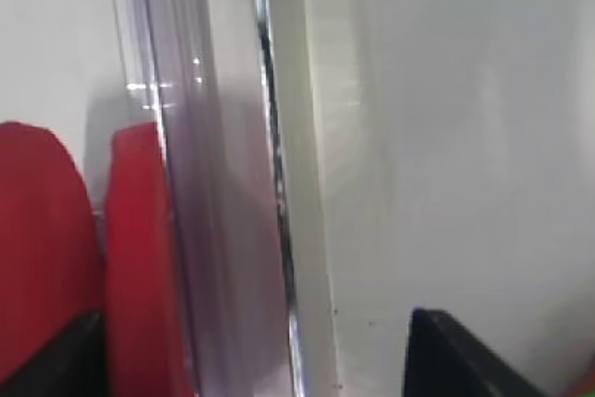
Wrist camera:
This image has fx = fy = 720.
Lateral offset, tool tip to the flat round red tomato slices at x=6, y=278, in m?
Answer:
0.042 meters left.
